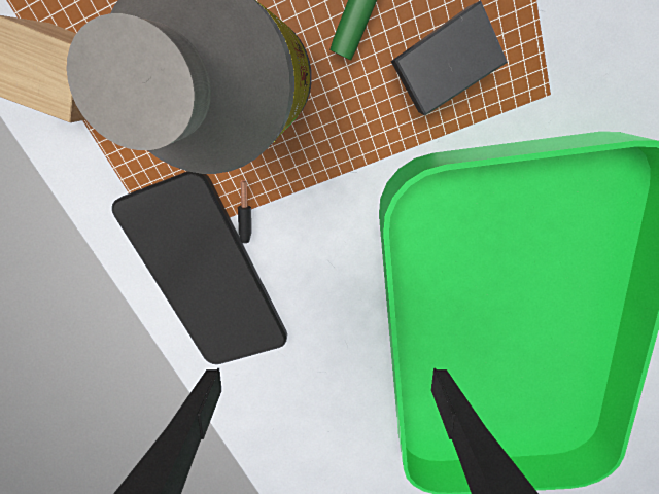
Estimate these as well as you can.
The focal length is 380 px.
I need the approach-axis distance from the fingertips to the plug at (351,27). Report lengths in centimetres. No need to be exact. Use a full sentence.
The forward offset of the plug at (351,27) from the gripper's fingertips along the gripper's axis is 11 centimetres.
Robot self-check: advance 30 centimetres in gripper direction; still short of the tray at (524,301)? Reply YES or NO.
NO
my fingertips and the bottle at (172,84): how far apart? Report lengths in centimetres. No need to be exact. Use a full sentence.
The separation between the fingertips and the bottle at (172,84) measures 11 centimetres.
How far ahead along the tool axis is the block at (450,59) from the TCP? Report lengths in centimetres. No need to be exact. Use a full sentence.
Moving straight along its axis, the tool tip reaches the level of the block at (450,59) after 10 centimetres.
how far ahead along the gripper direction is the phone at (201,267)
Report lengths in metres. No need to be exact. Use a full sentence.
Ignoring sideways offset, the phone at (201,267) is ahead of the fingertips along the approach axis by 0.13 metres.
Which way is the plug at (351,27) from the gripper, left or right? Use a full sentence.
Relative to the gripper, the plug at (351,27) is on the right.
